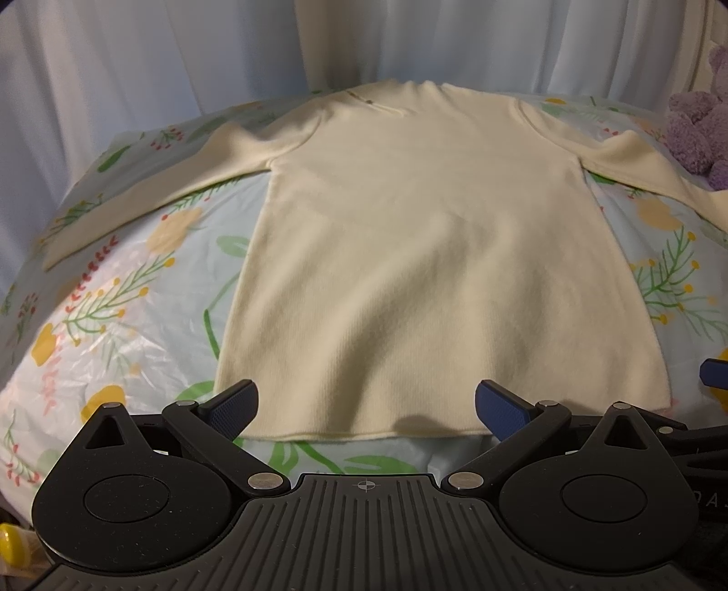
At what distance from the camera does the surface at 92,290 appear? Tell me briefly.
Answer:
Depth: 317 mm.
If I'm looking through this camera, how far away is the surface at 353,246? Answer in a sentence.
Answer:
The camera is 298 mm from the surface at 353,246.
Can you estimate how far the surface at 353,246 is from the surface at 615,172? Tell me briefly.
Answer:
About 372 mm.
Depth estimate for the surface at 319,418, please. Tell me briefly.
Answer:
Maybe 211 mm.
